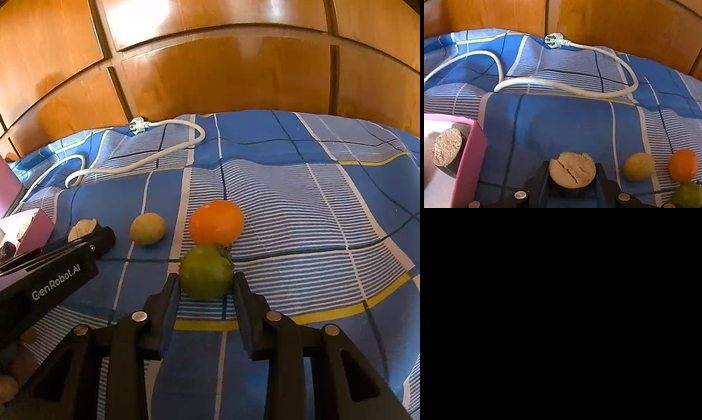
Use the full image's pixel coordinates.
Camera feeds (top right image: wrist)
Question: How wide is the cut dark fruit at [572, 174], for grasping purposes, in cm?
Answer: 3.3cm.

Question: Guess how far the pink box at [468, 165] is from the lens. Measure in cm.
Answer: 8.5cm.

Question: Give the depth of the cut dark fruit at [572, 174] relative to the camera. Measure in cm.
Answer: 10.0cm.

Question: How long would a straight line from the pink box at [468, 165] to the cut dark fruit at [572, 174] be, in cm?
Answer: 7.1cm.

